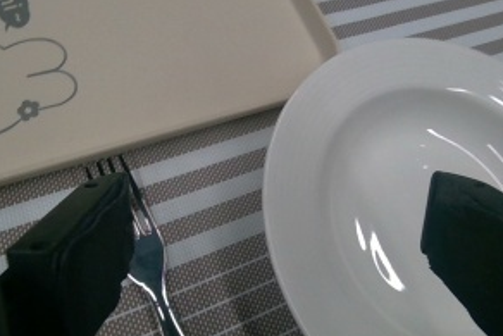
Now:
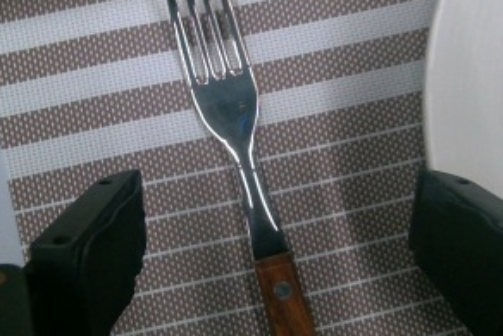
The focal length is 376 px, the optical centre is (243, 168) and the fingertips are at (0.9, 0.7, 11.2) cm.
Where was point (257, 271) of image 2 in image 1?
out of view
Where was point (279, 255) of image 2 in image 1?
out of view
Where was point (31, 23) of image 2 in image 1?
out of view
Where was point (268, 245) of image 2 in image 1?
out of view
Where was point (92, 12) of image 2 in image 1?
[35, 204]
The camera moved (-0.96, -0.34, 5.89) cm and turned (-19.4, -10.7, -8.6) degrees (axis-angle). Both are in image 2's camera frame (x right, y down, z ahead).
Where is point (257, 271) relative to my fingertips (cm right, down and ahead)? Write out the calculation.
Match in image 1: out of view, so can't triangulate
Depth by eye ≈ 12.9 cm
Right of the camera = (x − centre x) × depth ÷ focal length = (257 − 243) × 12.9 ÷ 376 = 0.5 cm
Down from the camera = (y − centre y) × depth ÷ focal length = (271 − 168) × 12.9 ÷ 376 = 3.5 cm
From the fingertips = (right, down, depth) − fingertips = (0.5, 3.5, 12.9) − (0.9, 0.7, 11.2) = (-0.4, 2.8, 1.7) cm
Between the fingers? no
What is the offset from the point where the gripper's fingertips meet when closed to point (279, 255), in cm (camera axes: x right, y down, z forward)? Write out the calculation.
Match in image 1: out of view, so can't triangulate
Depth by eye ≈ 12.9 cm
Right of the camera = (x − centre x) × depth ÷ focal length = (279 − 243) × 12.9 ÷ 376 = 1.2 cm
Down from the camera = (y − centre y) × depth ÷ focal length = (255 − 168) × 12.9 ÷ 376 = 3.0 cm
From the fingertips = (right, down, depth) − fingertips = (1.2, 3.0, 12.9) − (0.9, 0.7, 11.2) = (0.3, 2.3, 1.7) cm
Between the fingers? no
